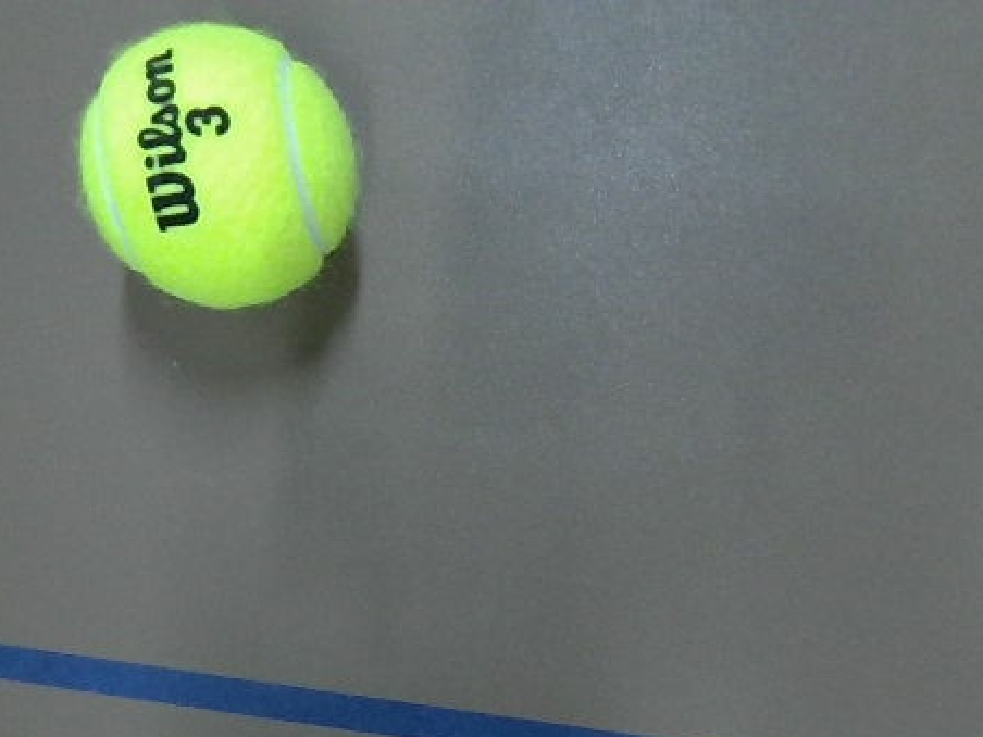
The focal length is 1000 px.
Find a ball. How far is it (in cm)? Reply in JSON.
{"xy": [218, 151], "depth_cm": 23.1}
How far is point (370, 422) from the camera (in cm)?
28.8
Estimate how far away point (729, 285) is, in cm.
28.2
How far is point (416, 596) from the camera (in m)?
0.284
